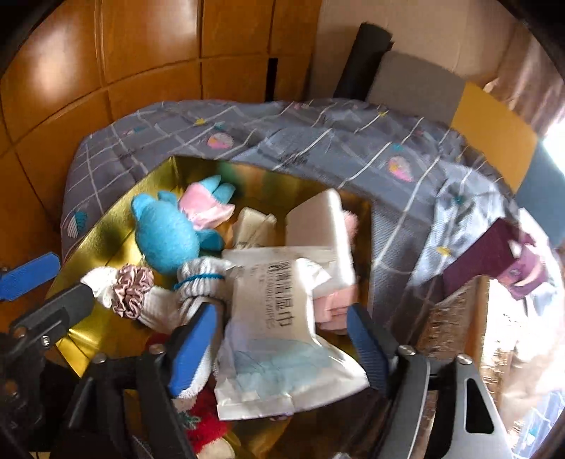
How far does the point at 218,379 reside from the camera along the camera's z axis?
105 mm

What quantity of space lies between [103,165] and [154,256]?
0.39 meters

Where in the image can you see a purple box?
(494, 261)

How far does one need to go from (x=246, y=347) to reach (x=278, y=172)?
0.20 meters

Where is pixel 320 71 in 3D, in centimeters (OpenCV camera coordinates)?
(24.2, -107.8, 99.3)

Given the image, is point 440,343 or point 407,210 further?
point 407,210

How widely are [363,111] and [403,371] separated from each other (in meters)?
0.66

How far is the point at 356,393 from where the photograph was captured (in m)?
0.15

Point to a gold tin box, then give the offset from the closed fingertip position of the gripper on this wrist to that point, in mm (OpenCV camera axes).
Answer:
(106, 226), offset (-204, -60, 62)

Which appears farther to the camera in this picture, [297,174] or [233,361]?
[297,174]

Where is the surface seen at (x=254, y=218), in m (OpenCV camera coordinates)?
(-0.026, -0.029, 0.218)

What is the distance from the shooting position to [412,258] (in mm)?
228

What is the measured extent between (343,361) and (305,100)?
1.46 m

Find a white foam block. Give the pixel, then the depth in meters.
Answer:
(321, 226), 0.177 meters

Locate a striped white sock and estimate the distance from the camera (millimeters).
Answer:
(198, 279), 152 millimeters

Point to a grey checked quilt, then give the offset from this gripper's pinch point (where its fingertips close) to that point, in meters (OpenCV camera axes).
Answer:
(318,141), offset (0.072, -0.240, 0.252)

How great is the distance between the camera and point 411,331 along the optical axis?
0.612 ft

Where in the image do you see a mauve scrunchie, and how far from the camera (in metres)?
[132,291], 0.144 metres

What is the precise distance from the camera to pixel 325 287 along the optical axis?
0.15 m

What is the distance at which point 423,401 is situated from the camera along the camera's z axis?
4.1 cm

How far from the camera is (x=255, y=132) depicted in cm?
38.3

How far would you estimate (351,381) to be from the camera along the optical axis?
95 millimetres

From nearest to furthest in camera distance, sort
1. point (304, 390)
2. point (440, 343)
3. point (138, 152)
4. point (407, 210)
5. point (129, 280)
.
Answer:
point (304, 390) → point (440, 343) → point (129, 280) → point (407, 210) → point (138, 152)
